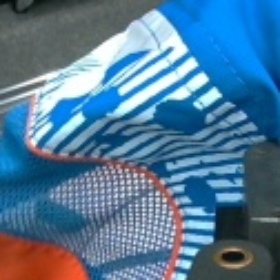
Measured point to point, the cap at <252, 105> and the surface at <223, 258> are 2in apart.
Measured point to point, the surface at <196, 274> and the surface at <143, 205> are 3in apart.
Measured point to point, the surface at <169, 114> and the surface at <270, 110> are 1in apart.
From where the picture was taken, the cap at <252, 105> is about 5in away.
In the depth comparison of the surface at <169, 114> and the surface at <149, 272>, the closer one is the surface at <169, 114>.
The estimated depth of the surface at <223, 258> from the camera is 3in.
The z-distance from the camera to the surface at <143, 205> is 6in.
